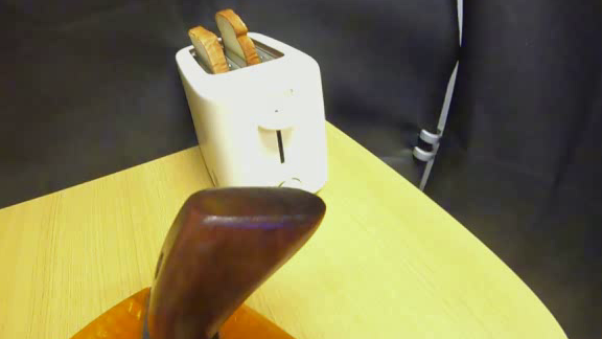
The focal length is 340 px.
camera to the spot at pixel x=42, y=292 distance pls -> around 26.0cm
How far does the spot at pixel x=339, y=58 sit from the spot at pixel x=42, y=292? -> around 51.4cm
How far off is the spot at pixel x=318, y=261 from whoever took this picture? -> around 30.9cm
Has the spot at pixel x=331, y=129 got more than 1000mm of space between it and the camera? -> no
